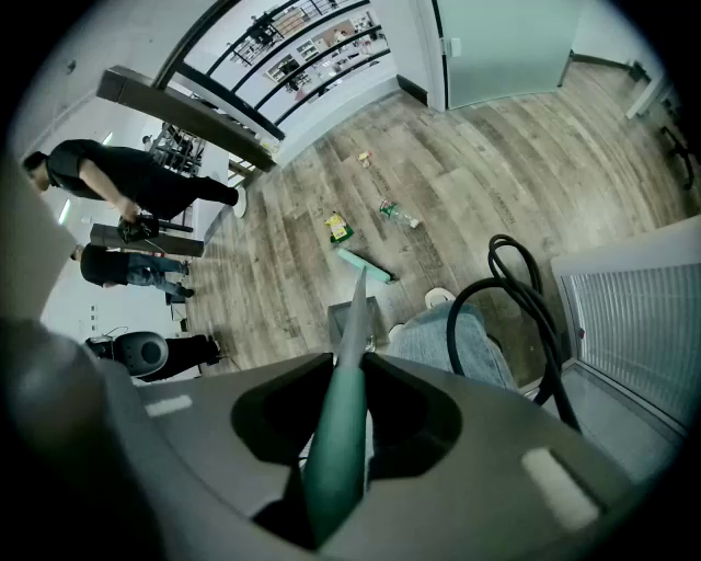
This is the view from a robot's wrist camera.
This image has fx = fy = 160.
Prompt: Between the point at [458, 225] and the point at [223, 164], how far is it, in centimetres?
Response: approx. 374.7 centimetres

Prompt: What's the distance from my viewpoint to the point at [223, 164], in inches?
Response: approx. 89.8 inches

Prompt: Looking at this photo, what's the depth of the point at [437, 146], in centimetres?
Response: approx. 60.7 centimetres

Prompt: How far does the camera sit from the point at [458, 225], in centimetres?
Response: approx. 57.9 centimetres

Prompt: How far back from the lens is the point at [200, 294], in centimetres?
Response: approx. 157.3 centimetres

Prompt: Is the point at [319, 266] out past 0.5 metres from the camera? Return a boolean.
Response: true

